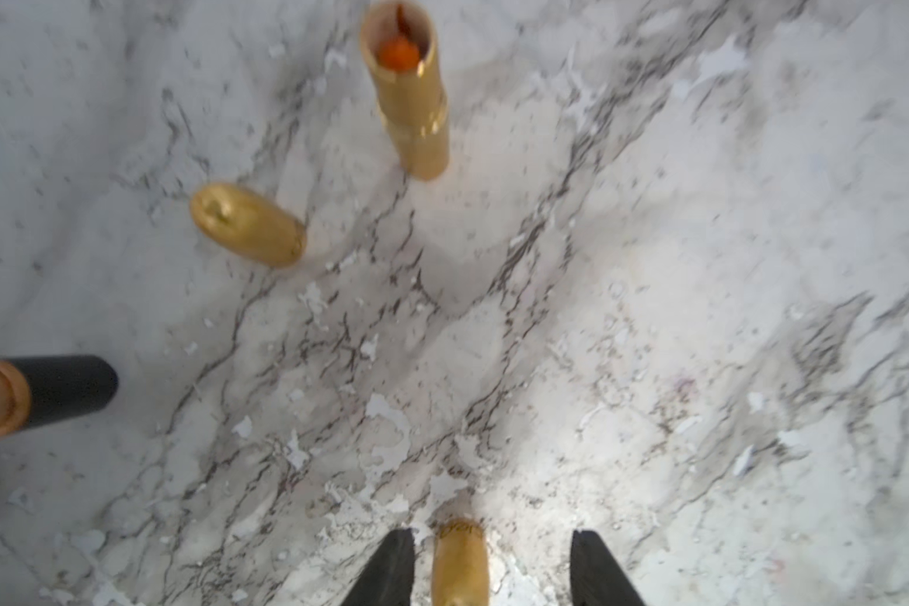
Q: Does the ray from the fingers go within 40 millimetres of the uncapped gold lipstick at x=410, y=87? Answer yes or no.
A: no
